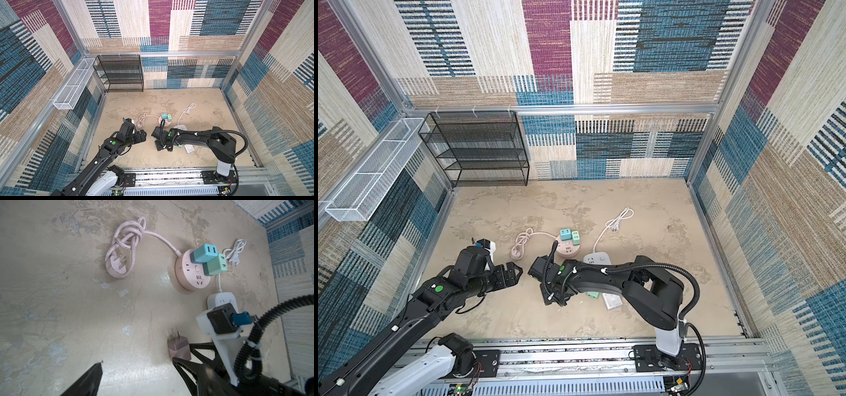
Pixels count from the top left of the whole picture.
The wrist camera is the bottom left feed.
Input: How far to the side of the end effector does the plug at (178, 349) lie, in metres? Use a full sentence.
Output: The off-center distance of the plug at (178, 349) from the gripper centerline is 0.059 metres to the right.
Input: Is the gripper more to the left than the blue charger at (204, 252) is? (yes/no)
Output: Yes
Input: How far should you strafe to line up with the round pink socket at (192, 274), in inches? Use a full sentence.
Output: In the left-right direction, the round pink socket at (192, 274) is displaced from the claw by 4.1 inches to the right.
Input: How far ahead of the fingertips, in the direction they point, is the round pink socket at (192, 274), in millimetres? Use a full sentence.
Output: Depth-wise, along the approach, the round pink socket at (192, 274) lies in front of the fingers by 202 millimetres.
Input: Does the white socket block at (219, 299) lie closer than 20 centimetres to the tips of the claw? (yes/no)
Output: No
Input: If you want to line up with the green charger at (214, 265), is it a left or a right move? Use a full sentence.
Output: For alignment with the green charger at (214, 265), the direction of travel is right.
